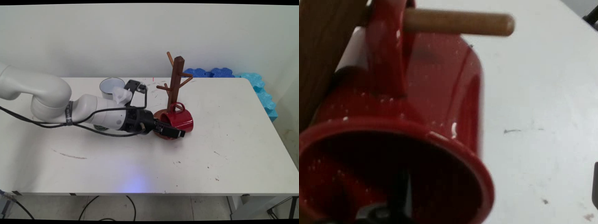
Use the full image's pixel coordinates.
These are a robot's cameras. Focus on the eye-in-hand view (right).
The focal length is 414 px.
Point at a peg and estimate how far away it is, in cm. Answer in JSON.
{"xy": [457, 22], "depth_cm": 16.4}
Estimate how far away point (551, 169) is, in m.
0.381
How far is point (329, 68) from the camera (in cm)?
18.2
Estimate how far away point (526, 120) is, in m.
0.403
